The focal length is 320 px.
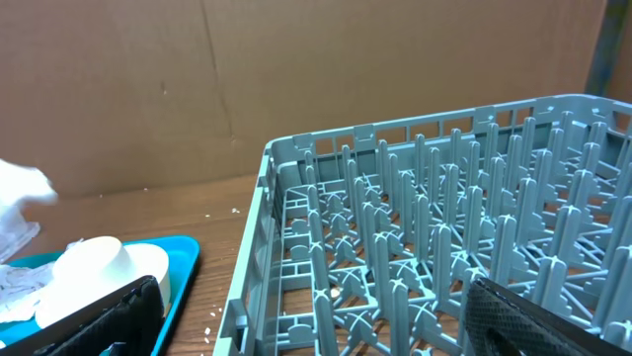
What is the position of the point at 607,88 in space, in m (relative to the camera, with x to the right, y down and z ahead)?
(0.541, -0.162, 0.583)

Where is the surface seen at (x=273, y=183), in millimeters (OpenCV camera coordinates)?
(-53, 9, 428)

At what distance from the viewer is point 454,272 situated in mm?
312

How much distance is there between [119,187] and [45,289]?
0.311 metres

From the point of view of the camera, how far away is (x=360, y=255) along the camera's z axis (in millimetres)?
381

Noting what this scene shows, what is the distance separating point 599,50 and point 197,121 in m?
0.731

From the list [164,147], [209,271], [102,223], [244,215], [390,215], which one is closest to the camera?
[209,271]

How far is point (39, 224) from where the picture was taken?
22.60 inches

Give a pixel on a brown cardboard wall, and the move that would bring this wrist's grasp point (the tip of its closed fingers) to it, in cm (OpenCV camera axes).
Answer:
[295,80], offset (-3.1, -20.7, 47.8)

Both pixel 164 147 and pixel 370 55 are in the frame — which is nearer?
pixel 370 55

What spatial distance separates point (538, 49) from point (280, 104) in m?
0.464

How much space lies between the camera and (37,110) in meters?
0.593

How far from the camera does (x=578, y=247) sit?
32.2 centimetres

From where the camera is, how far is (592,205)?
0.401 m

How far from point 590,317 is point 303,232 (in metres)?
0.290

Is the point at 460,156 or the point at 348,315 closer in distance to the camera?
the point at 348,315

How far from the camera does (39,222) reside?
0.598 meters

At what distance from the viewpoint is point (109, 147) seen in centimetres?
62.7
